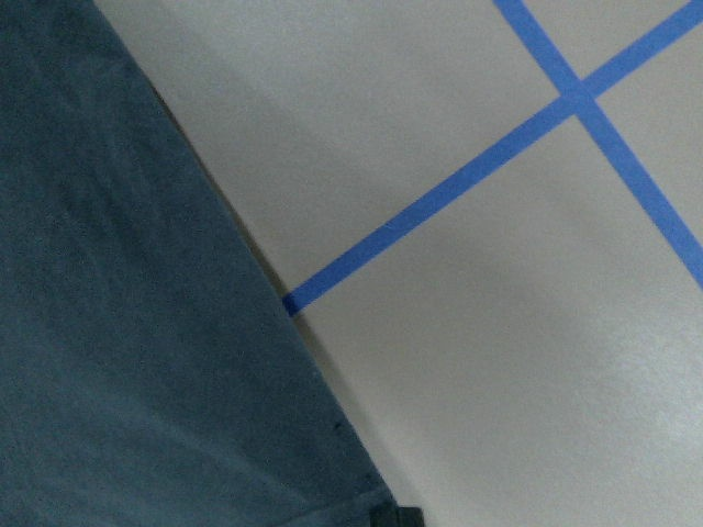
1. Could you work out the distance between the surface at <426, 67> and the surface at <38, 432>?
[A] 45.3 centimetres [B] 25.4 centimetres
[B] 25.4 centimetres
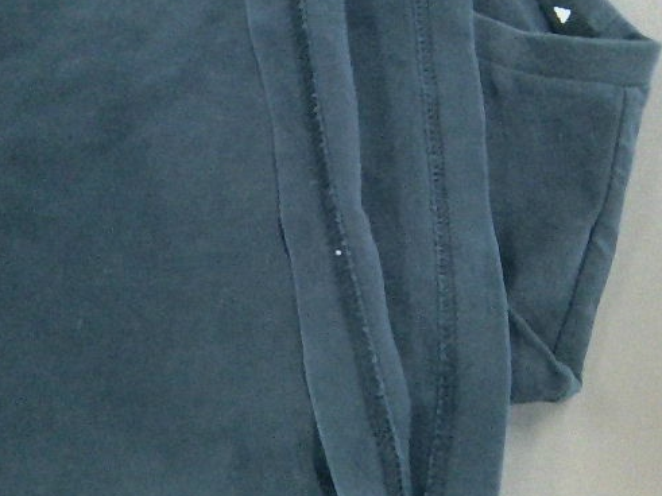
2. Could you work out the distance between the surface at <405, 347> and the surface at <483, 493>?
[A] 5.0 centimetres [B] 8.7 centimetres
[A] 5.0 centimetres
